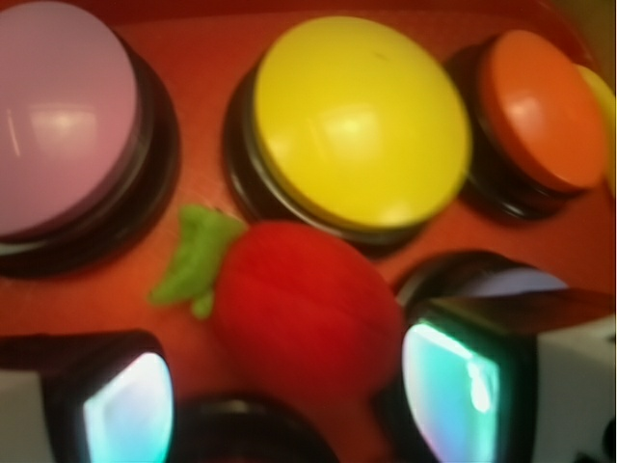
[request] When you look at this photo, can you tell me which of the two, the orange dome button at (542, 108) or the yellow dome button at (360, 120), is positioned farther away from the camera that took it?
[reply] the orange dome button
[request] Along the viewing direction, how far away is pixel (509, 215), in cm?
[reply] Looks like 13.4 cm.
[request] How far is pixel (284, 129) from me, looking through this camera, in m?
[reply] Estimated at 0.087 m.
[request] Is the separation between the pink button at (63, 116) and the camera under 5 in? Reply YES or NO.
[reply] YES
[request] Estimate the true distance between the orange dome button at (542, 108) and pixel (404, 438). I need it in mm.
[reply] About 131 mm apart.
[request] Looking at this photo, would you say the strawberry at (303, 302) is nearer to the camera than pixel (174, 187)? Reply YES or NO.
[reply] YES
